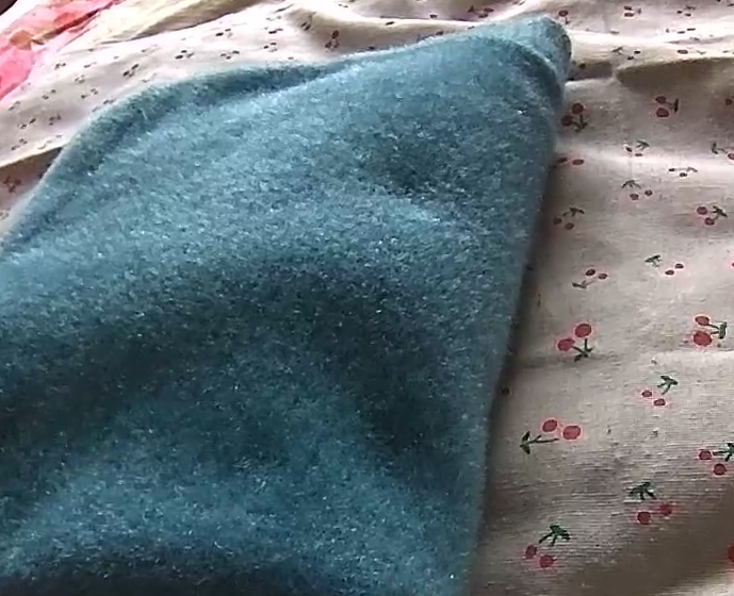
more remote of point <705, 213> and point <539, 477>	point <705, 213>
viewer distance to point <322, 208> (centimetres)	24.1
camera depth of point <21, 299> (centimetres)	26.7
